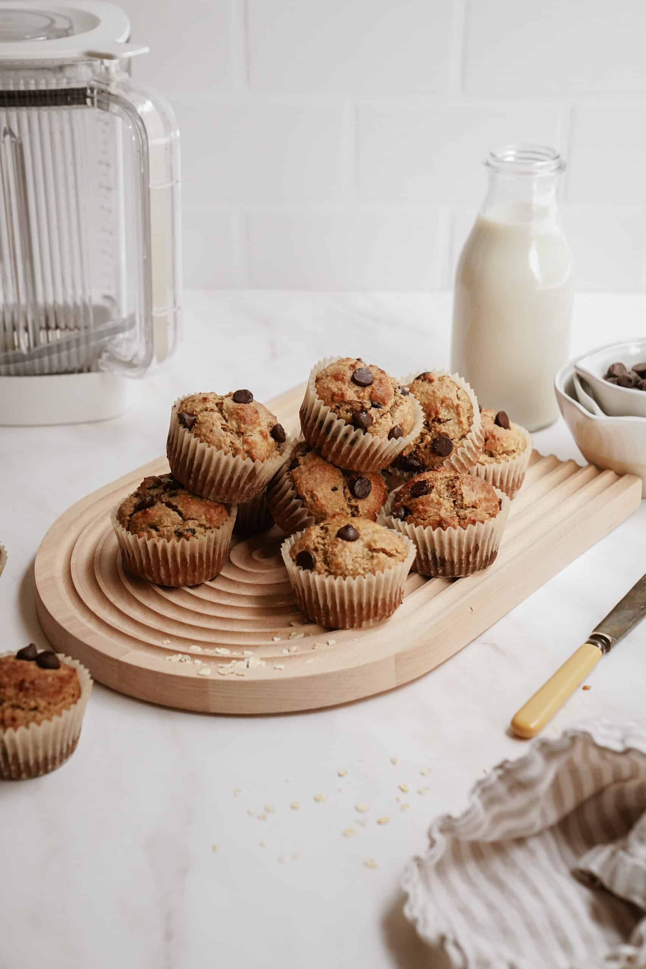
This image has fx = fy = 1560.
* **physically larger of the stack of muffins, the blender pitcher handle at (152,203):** stack of muffins
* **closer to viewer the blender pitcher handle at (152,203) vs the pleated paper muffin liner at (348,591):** pleated paper muffin liner
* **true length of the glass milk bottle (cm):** 18.9
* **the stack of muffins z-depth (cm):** 90.6
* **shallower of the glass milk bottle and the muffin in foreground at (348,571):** muffin in foreground
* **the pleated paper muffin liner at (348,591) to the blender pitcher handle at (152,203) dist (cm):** 32.3
